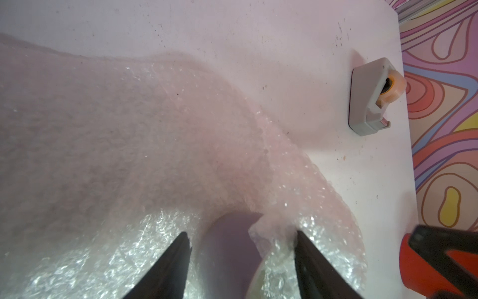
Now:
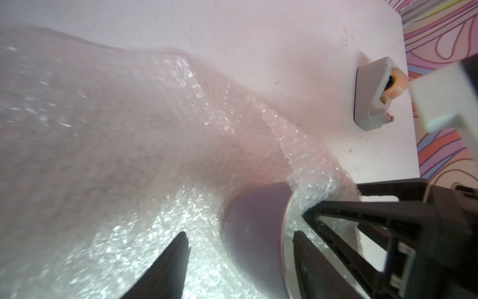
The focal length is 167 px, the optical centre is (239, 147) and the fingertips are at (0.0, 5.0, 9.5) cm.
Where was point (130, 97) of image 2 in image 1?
[82, 110]
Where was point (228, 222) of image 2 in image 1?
[203, 252]
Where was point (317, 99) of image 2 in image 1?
[309, 104]
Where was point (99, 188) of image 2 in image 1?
[35, 223]
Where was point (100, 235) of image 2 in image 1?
[36, 281]
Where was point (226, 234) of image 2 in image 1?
[200, 265]
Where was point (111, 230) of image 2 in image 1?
[53, 273]
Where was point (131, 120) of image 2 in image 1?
[83, 138]
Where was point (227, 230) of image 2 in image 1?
[201, 261]
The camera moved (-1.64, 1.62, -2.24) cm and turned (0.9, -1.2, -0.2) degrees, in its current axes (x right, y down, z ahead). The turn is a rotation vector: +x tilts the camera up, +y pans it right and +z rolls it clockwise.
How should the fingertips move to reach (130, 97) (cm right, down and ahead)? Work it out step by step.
In image 1: (82, 110)
Lens distortion: small
With the camera's turn undone = (82, 110) rotated by (-0.9, 1.2, 0.2) degrees = (89, 113)
Disparity in x = 89 - 130 = -41 px
Pixels from centre = 89 - 239 = -150 px
Depth = (focal length * move right - pixels from centre * move ahead) / disparity = (167 * (-1.64) - (-150) * (-2.24)) / (-41) = (-273.88 - 336) / (-41) = -609.88 / (-41) = 14.9 cm
Right of the camera ~ -9.7 cm
Down from the camera ~ -4.2 cm
Offset = (right, down, depth) - fingertips = (-9.7, -4.2, 14.9) - (0.0, 5.0, 9.5) = (-9.7, -9.2, 5.4) cm
Between the fingers? no
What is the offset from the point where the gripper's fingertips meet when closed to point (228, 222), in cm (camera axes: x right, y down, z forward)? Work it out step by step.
In image 1: (203, 252)
Lens distortion: small
With the camera's turn undone = (203, 252) rotated by (-0.9, 1.2, 0.2) degrees = (206, 255)
Disparity in y = 255 - 222 = 33 px
Pixels from centre = 255 - 147 = 108 px
Depth = (focal length * move down - pixels from centre * move ahead) / disparity = (167 * 1.62 - 108 * (-2.24)) / 33 = (270.54 - (-241.92)) / 33 = 512.46 / 33 = 15.5 cm
Right of the camera ~ -1.0 cm
Down from the camera ~ 6.5 cm
Offset = (right, down, depth) - fingertips = (-1.0, 6.5, 15.5) - (0.0, 5.0, 9.5) = (-1.0, 1.5, 6.0) cm
Between the fingers? no
